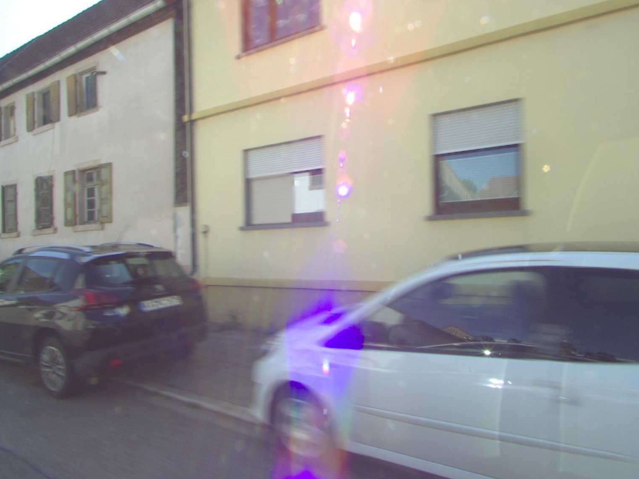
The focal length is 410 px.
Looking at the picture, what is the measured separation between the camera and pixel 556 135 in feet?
16.2

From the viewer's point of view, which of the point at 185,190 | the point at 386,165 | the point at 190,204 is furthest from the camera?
the point at 185,190

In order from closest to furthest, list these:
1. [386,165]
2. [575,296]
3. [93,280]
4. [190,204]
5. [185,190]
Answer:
[575,296]
[93,280]
[386,165]
[190,204]
[185,190]

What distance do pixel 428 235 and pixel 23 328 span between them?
5005 millimetres

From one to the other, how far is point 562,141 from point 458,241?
5.48ft

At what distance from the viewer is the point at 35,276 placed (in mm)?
4933

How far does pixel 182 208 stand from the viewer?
8.74 meters

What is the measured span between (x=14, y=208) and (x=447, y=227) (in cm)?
1311

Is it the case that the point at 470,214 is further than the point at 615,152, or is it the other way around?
the point at 470,214

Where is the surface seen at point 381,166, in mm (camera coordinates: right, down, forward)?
(927, -1033, 6151)

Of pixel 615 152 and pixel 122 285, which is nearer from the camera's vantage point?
pixel 122 285

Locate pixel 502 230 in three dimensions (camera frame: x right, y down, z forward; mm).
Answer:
(2349, -108, 5258)

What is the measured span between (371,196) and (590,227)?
9.36 feet

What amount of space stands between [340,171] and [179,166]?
13.4 feet

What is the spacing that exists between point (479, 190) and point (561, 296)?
3818 mm

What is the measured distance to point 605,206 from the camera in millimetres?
4667

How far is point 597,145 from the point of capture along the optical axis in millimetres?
4688

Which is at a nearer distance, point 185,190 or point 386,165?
point 386,165

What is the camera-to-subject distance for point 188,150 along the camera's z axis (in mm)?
9133

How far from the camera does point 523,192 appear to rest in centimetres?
524

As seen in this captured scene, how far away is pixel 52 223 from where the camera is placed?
1161 cm

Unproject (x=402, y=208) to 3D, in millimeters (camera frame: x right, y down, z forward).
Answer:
(1208, -436, 6005)

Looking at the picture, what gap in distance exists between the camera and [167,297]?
4.81 meters
